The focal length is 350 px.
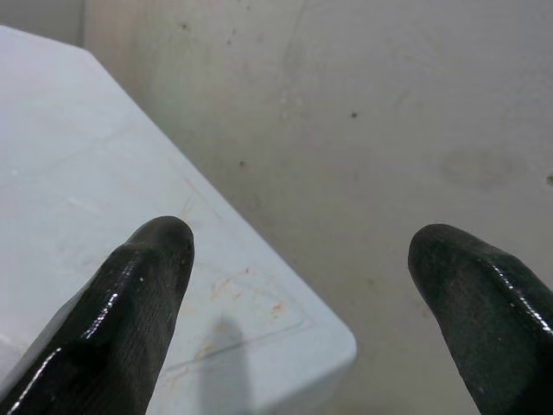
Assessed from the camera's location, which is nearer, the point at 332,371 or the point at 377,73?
the point at 332,371

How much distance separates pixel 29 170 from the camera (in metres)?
0.273

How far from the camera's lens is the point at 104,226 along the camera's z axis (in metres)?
0.248

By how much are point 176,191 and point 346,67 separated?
0.984ft

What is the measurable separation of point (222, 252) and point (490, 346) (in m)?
0.222

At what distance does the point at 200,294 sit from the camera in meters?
0.220

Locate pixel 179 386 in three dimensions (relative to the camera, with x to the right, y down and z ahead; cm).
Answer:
(-4.5, 8.1, 15.7)

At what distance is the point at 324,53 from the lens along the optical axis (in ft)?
1.685

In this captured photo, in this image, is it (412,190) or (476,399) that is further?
(412,190)

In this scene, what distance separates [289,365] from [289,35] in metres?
0.522

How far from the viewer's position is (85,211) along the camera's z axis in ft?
0.838

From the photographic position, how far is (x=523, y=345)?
0.062m

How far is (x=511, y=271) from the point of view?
0.233ft

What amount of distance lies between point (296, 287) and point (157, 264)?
20.8cm

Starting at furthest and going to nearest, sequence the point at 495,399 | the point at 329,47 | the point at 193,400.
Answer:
the point at 329,47 > the point at 193,400 > the point at 495,399

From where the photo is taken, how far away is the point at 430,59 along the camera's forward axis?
40.1 centimetres

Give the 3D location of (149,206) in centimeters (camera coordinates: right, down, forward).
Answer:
(-11.1, -0.2, 29.8)

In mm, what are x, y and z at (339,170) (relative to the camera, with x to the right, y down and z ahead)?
(84, -53, 495)

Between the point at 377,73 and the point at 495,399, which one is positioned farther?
the point at 377,73

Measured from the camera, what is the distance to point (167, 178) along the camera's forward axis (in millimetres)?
362

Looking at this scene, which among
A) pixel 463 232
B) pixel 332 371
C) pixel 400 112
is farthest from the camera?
pixel 400 112

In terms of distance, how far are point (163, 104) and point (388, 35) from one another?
2.026 ft
